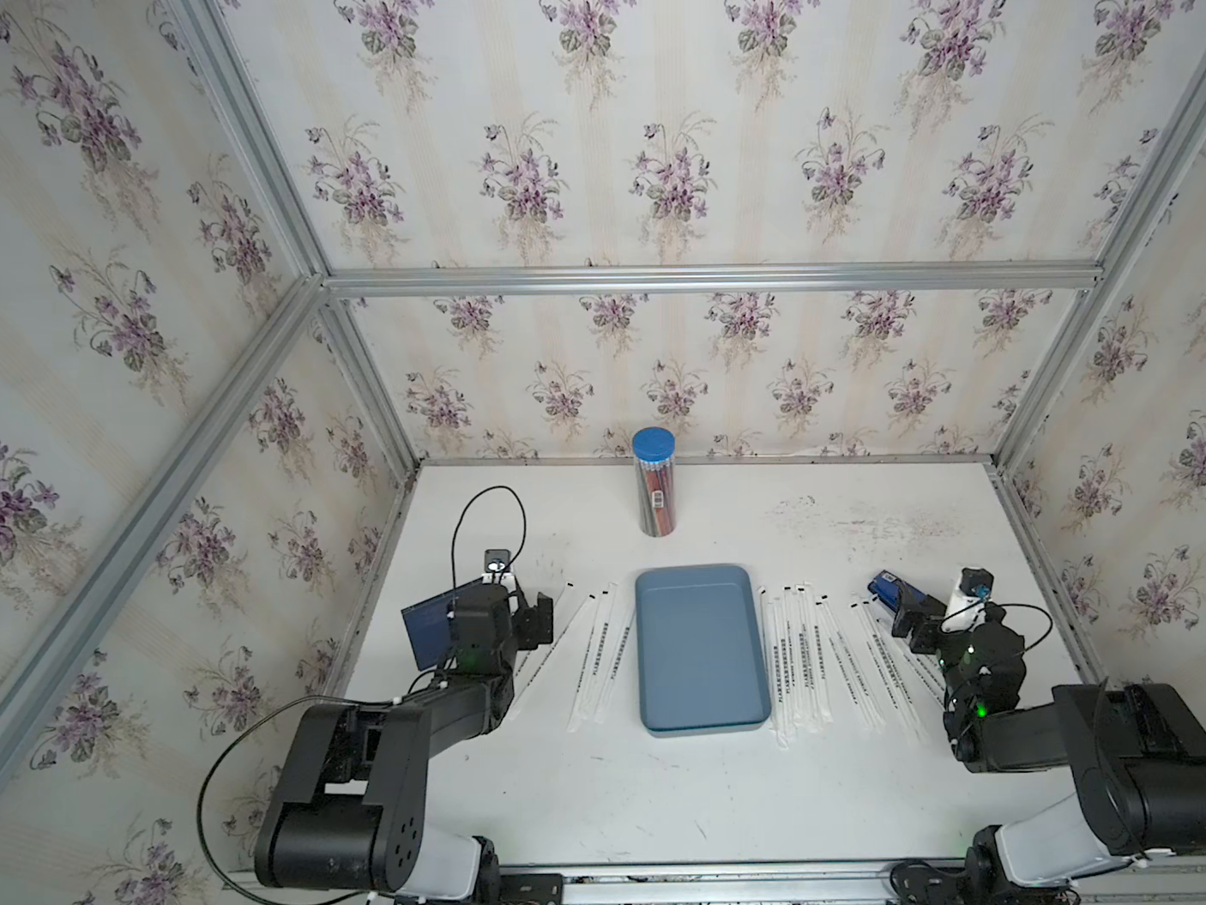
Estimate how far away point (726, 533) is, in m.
1.11
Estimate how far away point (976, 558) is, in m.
1.10
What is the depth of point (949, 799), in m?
0.83
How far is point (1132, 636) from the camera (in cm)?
95.7
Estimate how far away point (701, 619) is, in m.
1.00
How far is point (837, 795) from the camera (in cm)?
84.5
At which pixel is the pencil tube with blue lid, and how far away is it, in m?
(654, 448), 0.978 m
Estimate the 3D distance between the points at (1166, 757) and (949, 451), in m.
0.85
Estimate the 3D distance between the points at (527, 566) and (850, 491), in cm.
61.9
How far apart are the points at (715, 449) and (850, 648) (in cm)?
49.1
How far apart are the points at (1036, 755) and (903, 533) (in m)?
0.56
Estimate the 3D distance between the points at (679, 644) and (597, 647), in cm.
12.8
